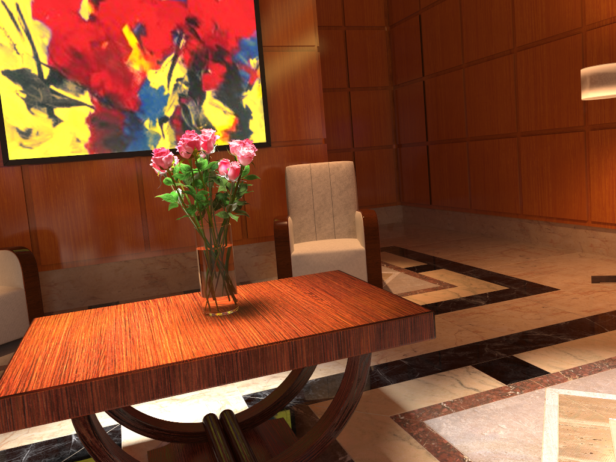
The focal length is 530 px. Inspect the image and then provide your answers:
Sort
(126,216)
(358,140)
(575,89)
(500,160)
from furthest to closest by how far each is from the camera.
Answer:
(358,140) > (500,160) > (575,89) > (126,216)

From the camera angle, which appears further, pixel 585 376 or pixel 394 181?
pixel 394 181

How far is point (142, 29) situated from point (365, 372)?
338cm

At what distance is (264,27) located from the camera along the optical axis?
446cm

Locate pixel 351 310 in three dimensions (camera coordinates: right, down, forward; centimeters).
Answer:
(14, 31, 165)

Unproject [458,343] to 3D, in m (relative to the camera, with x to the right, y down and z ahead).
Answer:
(0.78, 0.69, 2.75)

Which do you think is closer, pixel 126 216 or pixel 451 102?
pixel 126 216

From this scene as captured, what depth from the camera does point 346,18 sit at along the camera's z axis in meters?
7.03

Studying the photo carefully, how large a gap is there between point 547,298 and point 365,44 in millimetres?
4733

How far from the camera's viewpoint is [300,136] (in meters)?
4.62

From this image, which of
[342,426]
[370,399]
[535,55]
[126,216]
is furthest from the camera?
[535,55]

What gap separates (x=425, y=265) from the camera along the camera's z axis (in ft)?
15.2

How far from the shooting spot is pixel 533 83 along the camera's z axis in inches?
193

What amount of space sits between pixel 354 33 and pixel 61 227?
464 cm

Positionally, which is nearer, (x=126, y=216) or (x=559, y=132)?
(x=126, y=216)

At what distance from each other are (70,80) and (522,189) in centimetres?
412

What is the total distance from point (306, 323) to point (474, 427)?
841 millimetres

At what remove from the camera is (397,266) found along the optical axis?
471 centimetres

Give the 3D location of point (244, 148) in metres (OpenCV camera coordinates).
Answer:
(-0.19, -0.18, 1.59)

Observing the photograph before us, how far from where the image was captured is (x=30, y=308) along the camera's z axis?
3.34 m

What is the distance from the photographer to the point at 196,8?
4.20 m

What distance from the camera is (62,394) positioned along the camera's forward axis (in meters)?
1.24

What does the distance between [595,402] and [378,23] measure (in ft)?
20.0
